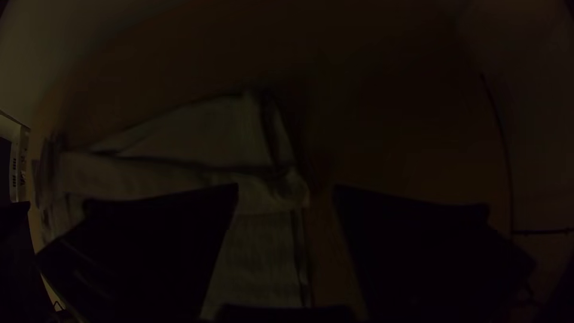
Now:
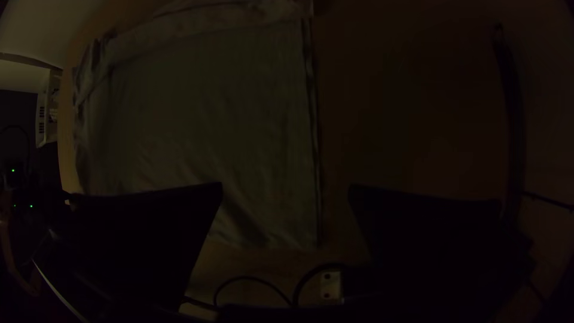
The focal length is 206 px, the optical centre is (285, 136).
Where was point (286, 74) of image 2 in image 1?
[272, 282]
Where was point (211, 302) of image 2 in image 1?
out of view
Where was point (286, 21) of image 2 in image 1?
[267, 212]
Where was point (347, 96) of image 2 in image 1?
[346, 298]
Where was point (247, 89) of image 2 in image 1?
[227, 292]
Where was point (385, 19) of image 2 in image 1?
[399, 190]
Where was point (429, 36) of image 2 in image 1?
[447, 195]
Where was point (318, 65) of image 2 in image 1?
[312, 271]
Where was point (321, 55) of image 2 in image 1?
[316, 260]
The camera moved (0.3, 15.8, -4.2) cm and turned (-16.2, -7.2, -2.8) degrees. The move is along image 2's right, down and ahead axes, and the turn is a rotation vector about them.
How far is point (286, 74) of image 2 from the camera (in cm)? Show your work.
Same point in image 1: (272, 282)
Lens distortion: too large to triangulate
Depth ≈ 23.0 cm
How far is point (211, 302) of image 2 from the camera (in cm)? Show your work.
Same point in image 1: out of view, so can't triangulate
Depth ≈ 25.6 cm
